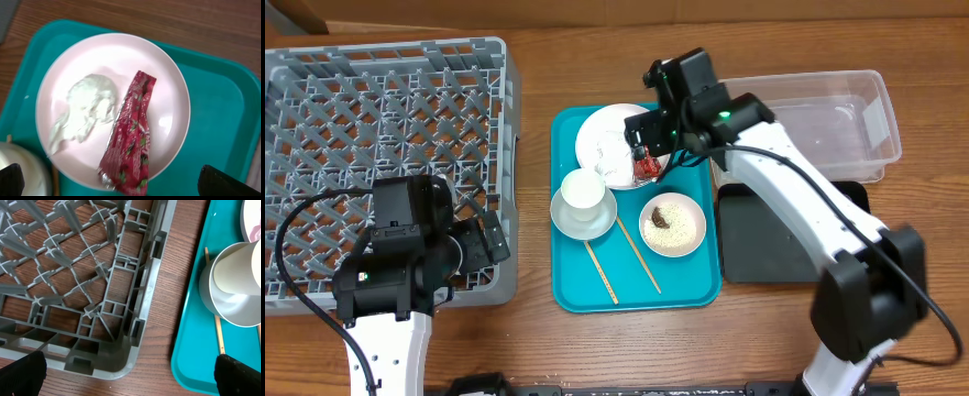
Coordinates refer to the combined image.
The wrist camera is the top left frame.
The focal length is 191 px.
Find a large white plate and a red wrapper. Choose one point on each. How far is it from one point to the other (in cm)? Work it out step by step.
Large white plate: pixel (159, 76), depth ≈ 22.3 cm
Red wrapper: pixel (128, 138), depth ≈ 21.0 cm
Offset in the image plane ≈ 7.9 cm
Depth offset = 22.3 - 21.0 = 1.3 cm
Straight-line distance = √(offset in the image plane² + depth offset²) = √(7.9² + 1.3²) = 8.0 cm
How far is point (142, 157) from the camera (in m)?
0.203
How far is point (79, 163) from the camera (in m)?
0.235
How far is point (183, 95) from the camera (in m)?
0.209
